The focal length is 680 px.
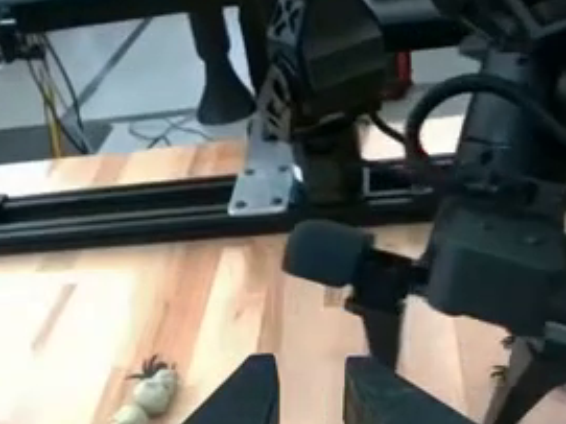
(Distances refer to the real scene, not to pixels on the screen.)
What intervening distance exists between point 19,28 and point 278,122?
0.549m

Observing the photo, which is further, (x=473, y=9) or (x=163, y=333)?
(x=163, y=333)

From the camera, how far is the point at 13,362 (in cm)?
47.8

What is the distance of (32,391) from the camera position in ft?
1.475

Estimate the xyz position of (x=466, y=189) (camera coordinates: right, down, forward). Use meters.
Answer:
(0.082, -0.010, 0.310)

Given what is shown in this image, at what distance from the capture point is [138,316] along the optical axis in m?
0.501

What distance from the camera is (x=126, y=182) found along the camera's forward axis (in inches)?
26.60

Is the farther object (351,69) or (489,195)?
(351,69)

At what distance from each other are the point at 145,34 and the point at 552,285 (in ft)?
13.091

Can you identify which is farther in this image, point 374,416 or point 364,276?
point 364,276

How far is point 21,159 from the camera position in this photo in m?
2.900

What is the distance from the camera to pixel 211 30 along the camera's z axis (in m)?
2.752

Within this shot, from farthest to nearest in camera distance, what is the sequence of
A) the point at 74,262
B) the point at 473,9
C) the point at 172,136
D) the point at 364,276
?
the point at 172,136 > the point at 74,262 > the point at 364,276 > the point at 473,9

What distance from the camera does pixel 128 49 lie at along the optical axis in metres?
3.767

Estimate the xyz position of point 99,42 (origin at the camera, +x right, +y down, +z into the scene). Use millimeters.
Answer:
(-1066, -971, 3938)

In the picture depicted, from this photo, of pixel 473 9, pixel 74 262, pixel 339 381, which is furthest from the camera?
pixel 74 262

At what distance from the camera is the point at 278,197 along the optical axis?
57.2cm

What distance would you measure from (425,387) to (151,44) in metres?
3.660

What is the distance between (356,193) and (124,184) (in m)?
0.229

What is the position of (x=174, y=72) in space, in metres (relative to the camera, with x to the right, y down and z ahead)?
(-0.548, -0.693, 3.419)

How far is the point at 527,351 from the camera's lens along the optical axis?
0.312 m

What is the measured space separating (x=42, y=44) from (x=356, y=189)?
64.7 cm
